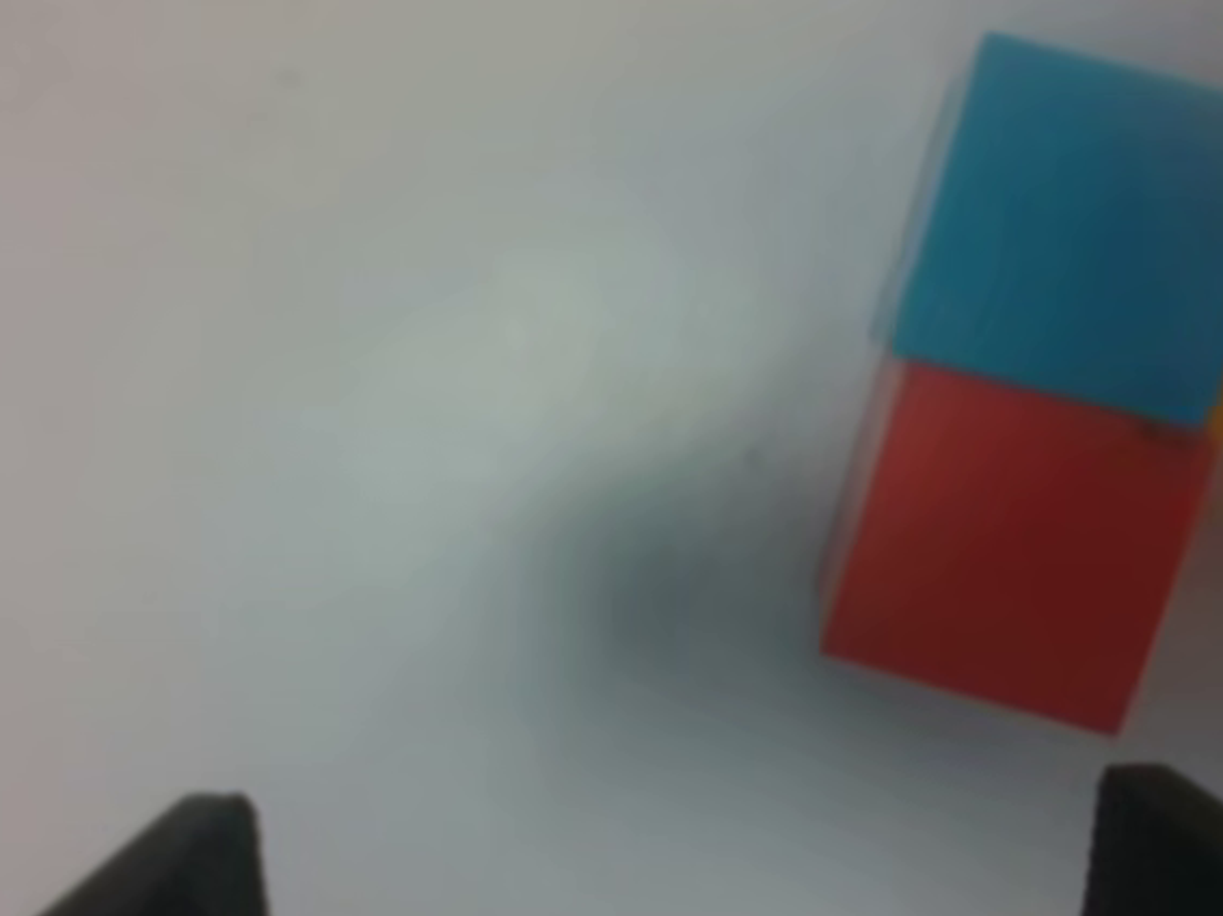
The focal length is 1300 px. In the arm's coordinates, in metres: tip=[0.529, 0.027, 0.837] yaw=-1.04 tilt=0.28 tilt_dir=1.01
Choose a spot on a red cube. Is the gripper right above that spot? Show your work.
Red cube: pixel (1005, 543)
Where the gripper would land: (716, 621)
Error right in the image ≈ 0.039 m
Error up in the image ≈ 0.020 m
Image right, in the arm's axes = (cos(yaw), sin(yaw)) = (cos(-1.04), sin(-1.04)) = (0.506, -0.862)
Image up, in the arm's axes = (-sin(yaw), cos(yaw)) = (0.862, 0.506)
Move = error right × image right + error up × image up = 0.039 × (0.506, -0.862) + 0.020 × (0.862, 0.506) = (0.037, -0.023) m
New position = tip + move = (0.529, 0.027) + (0.037, -0.023) = (0.566, 0.004) m
Length of the move = √(0.037² + (-0.023)²) = 0.044 m
Lined up (within 0.02 m)? 0.044 ≥ 0.02, so no
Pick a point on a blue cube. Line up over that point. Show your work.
Blue cube: pixel (1090, 227)
Where the gripper would land: (716, 621)
Error right in the image ≈ 0.048 m
Error up in the image ≈ 0.060 m
Image right, in the arm's axes = (cos(yaw), sin(yaw)) = (cos(-1.04), sin(-1.04)) = (0.506, -0.862)
Image up, in the arm's axes = (-sin(yaw), cos(yaw)) = (0.862, 0.506)
Move = error right × image right + error up × image up = 0.048 × (0.506, -0.862) + 0.060 × (0.862, 0.506) = (0.076, -0.011) m
New position = tip + move = (0.529, 0.027) + (0.076, -0.011) = (0.605, 0.016) m
Length of the move = √(0.076² + (-0.011)²) = 0.077 m
Lined up to begin with (within 0.02 m)? 0.077 ≥ 0.02, so no
